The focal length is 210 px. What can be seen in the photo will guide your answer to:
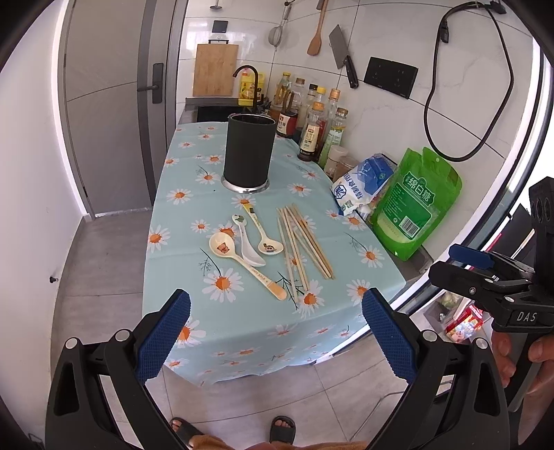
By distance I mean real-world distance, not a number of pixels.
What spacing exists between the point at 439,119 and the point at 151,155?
5.293ft

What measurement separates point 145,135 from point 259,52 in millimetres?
931

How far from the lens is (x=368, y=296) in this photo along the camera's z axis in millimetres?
103

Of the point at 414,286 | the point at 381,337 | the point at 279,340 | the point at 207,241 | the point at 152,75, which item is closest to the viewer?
the point at 381,337

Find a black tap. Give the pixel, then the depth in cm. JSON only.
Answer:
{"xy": [255, 95], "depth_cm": 108.7}

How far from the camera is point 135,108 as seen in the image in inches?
39.05

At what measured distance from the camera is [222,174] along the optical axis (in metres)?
0.51

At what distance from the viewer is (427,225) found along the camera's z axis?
0.36 metres

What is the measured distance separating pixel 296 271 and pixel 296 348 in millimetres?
202

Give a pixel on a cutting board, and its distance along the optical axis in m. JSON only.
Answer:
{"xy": [215, 69], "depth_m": 0.989}

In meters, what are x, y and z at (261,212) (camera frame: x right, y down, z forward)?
(-0.036, -0.040, 0.446)

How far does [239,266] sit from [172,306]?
0.831 feet

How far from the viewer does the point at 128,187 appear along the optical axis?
137.2 cm

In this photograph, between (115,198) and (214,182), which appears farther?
(115,198)

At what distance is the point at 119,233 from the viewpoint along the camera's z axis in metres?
1.37

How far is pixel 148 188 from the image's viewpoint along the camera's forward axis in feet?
4.76

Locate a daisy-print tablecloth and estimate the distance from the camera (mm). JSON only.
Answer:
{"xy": [242, 311], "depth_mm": 282}

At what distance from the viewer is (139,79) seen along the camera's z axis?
0.86m

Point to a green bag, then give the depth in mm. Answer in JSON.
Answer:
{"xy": [415, 204], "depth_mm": 371}

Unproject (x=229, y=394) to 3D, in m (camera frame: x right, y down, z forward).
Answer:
(-0.241, 0.800, 0.807)

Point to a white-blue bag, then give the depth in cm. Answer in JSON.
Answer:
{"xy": [360, 183], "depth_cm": 49.1}

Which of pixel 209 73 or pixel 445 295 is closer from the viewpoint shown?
pixel 209 73

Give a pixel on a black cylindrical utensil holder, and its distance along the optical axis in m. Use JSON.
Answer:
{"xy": [248, 154], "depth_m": 0.426}
